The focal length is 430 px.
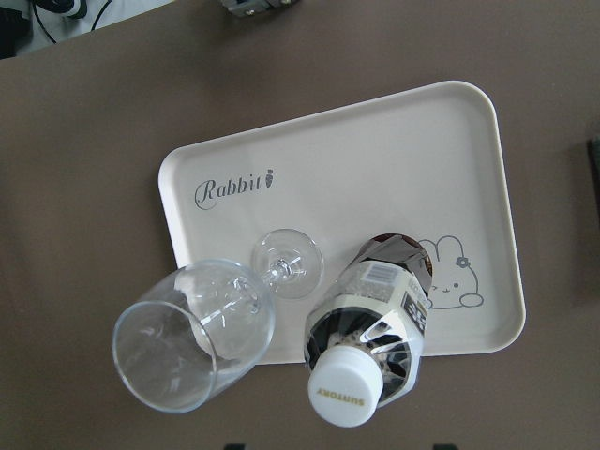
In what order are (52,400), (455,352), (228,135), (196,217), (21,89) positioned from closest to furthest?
(455,352)
(228,135)
(196,217)
(21,89)
(52,400)

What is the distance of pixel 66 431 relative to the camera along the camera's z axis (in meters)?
0.52

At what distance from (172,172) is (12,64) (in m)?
0.22

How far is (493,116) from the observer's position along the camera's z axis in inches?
12.72

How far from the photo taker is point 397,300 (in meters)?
0.21

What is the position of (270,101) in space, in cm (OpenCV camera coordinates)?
(-2.7, -10.7, 38.1)

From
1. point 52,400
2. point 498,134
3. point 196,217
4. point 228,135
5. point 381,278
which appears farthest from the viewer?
point 52,400

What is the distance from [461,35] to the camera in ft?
1.07

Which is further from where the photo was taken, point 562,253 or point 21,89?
point 21,89

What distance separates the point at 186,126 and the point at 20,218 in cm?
24.3

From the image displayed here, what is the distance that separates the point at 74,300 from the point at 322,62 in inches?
14.67

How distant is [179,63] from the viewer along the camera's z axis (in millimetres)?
401

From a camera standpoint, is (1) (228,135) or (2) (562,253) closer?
(2) (562,253)

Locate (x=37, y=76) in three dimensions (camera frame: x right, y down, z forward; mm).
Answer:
(-276, -154, 453)

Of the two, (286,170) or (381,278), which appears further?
(286,170)

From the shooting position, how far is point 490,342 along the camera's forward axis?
1.151 ft

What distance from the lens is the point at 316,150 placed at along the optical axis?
37.4 centimetres

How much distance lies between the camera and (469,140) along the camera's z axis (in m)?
0.34

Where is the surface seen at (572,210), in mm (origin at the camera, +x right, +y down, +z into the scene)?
(202, -10, 323)

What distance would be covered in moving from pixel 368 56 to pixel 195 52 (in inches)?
6.25

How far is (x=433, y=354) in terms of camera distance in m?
0.37

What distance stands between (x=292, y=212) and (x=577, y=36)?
9.89 inches

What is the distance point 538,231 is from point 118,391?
456 mm
